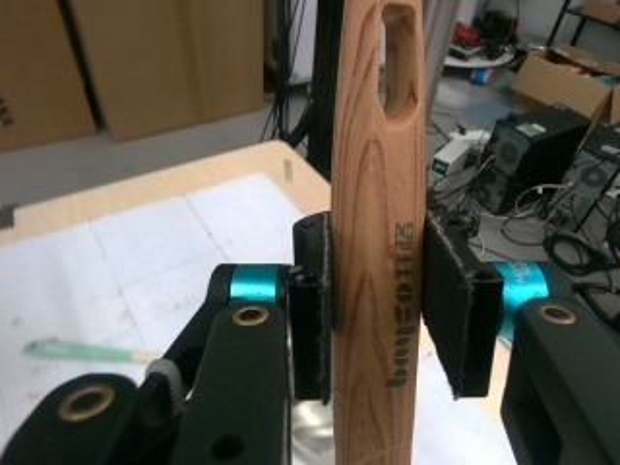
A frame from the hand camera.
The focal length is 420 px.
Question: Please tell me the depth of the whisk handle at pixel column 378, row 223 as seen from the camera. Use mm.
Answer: 90 millimeters.

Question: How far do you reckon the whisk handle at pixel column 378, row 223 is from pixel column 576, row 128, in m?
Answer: 1.776 meters.

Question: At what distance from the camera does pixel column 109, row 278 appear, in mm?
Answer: 512 millimeters.

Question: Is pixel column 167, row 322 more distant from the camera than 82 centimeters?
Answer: No.

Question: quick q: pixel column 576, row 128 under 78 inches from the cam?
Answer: Yes.

